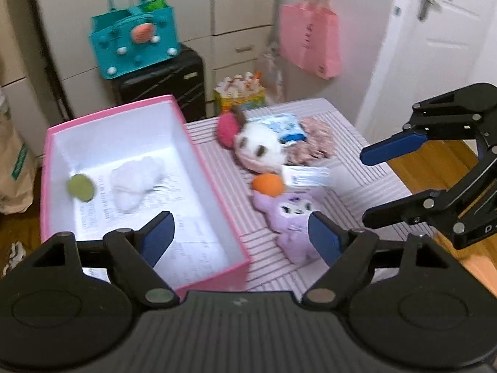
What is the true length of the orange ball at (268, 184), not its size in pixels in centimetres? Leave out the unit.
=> 4.7
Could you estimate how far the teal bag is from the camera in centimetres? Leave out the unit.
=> 81.4
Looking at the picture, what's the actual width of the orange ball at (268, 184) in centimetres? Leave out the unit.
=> 3.3
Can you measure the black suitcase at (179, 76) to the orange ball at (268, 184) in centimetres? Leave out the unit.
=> 72.0
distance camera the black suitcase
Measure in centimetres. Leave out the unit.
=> 98.4
